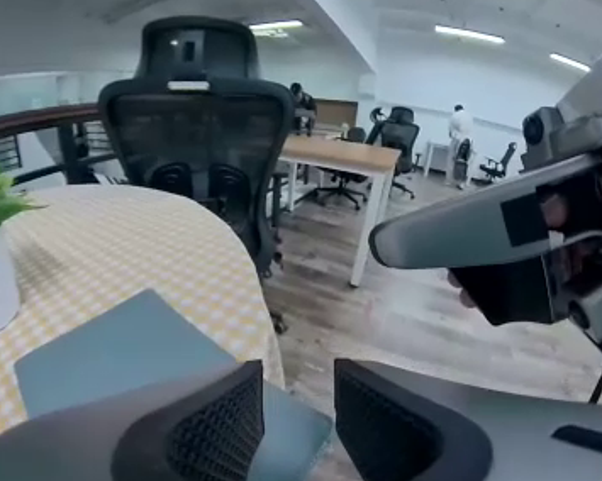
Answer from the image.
**am i right that the notebook located at [107, 351] is further from camera than the black office chair located at [195, 127]**
nope

**Which has the larger distance to the camera, the surface at [353, 49] or the surface at [382, 121]? Reply in plain English.**
I think the surface at [353, 49].

**what depth is the surface at [255, 349] at
Round it. Reply in plain English.**
Its depth is about 0.2m.

**depth from camera for the surface at [112, 99]
Round it. Reply in plain English.**
The camera is 0.5m from the surface at [112, 99].

**How far does the surface at [304, 185] lie from the point of view of this shot? Round it. Reply in plain English.**
Its depth is about 3.1m.

**The surface at [278, 17]: more than 2.9m from the lens or not?**
yep

**How far does the surface at [312, 188] sit from the notebook located at [107, 351]? Round it. Reply in plain English.**
That's roughly 3.0m.

**How far apart are the black office chair located at [195, 127] and the surface at [255, 349] in real space, point to point? Round it. Reply in plain English.**
The distance is about 0.6m.

